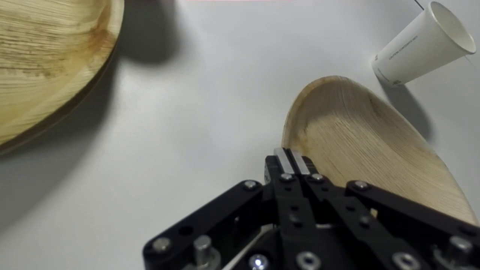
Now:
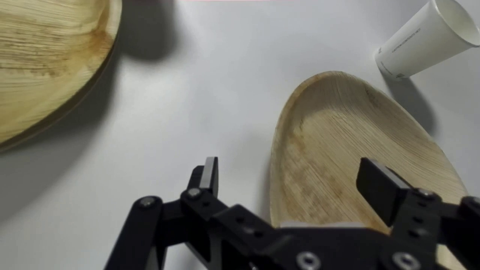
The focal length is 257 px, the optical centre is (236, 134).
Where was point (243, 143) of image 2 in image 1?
[248, 150]
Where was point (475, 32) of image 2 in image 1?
[469, 39]
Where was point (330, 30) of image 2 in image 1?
[329, 37]
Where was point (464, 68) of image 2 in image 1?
[453, 76]
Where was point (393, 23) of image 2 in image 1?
[386, 32]
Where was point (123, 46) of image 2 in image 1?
[123, 48]
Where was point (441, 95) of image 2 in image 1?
[435, 102]
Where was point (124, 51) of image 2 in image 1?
[123, 53]
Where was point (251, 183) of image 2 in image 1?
hidden
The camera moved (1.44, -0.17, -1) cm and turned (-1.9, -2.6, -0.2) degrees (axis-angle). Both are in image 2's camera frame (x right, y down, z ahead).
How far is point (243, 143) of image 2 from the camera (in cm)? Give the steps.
In image 1: (248, 150)
Lens distortion: small
Without the rotation = (248, 150) rotated by (1.9, 2.6, 0.2) degrees = (260, 142)
Parallax in x = 260 − 243 = 17 px
Pixels from centre = 260 − 236 = 24 px
Depth = (focal length × move right − pixels from centre × move ahead) / parallax = (257 × 1.44 − 24 × (-1)) / 17 = (370.08 − (-24)) / 17 = 394.08 / 17 = 23.2 cm
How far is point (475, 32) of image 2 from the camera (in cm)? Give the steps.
In image 1: (469, 39)
Lens distortion: small
Without the rotation = (469, 39) rotated by (1.9, 2.6, 0.2) degrees = (495, 26)
Parallax in x = 495 − 475 = 20 px
Pixels from centre = 495 − 236 = 259 px
Depth = (focal length × move right − pixels from centre × move ahead) / parallax = (257 × 1.44 − 259 × (-1)) / 20 = (370.08 − (-259)) / 20 = 629.08 / 20 = 31.5 cm
